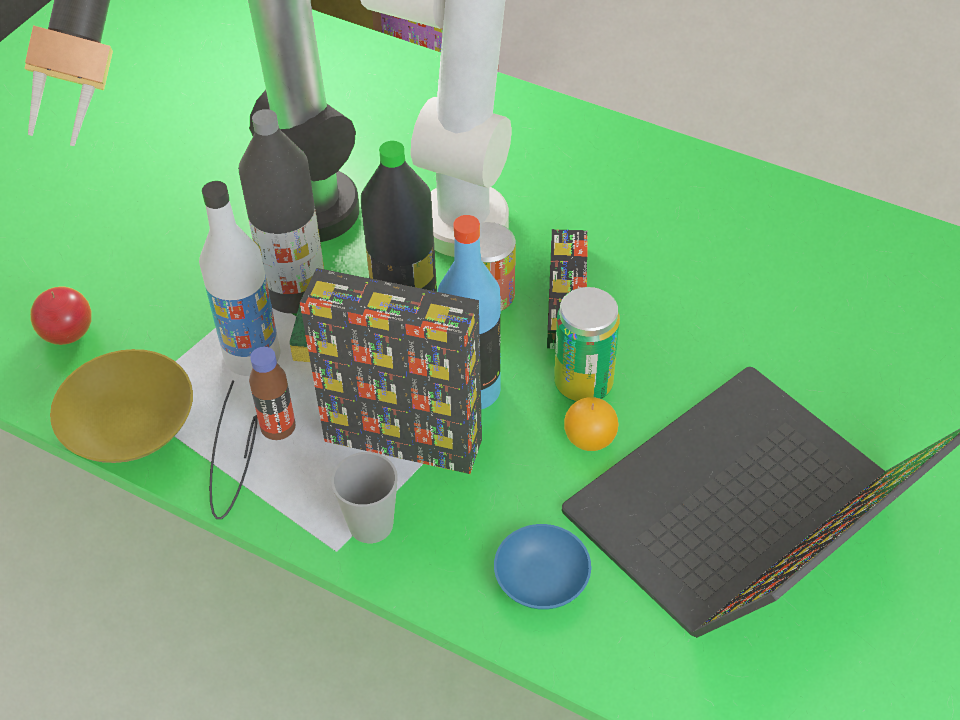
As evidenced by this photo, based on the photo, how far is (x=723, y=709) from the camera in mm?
1468

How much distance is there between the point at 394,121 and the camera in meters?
2.098

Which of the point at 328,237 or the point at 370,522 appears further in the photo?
the point at 328,237

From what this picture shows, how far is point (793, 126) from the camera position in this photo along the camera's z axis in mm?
3272

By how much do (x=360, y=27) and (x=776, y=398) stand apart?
99.3 centimetres

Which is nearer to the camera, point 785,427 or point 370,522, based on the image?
point 370,522

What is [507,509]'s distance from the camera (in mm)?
1637

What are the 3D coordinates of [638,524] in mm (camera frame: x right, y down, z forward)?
(190, 197, 1607)

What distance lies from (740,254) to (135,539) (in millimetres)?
1307

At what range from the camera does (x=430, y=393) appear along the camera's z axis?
5.122 feet

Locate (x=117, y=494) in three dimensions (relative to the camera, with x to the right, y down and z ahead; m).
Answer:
(-0.707, 0.262, 2.616)

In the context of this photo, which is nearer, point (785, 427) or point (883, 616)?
point (883, 616)

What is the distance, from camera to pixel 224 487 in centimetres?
166.4

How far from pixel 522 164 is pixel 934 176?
59.54 inches

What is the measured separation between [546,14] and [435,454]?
219.2 cm

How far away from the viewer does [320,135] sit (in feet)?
5.894

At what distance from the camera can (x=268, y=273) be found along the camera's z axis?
179.1cm
